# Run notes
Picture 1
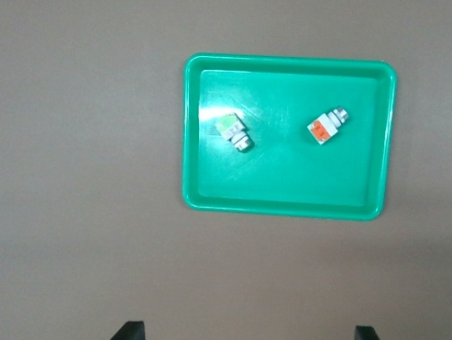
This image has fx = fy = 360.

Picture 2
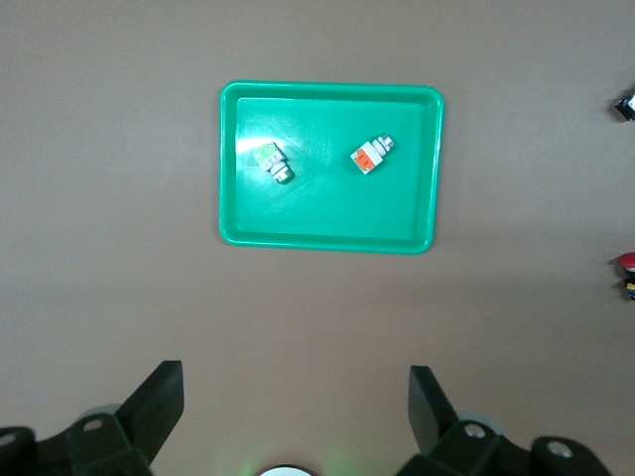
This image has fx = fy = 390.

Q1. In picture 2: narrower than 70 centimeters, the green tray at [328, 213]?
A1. yep

